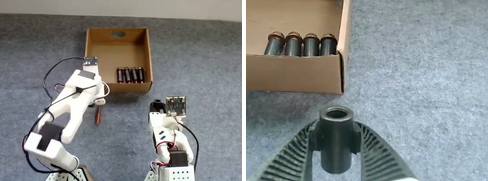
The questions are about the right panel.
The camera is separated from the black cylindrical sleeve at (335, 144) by 0.111 meters.
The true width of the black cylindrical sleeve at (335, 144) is 0.017 meters.
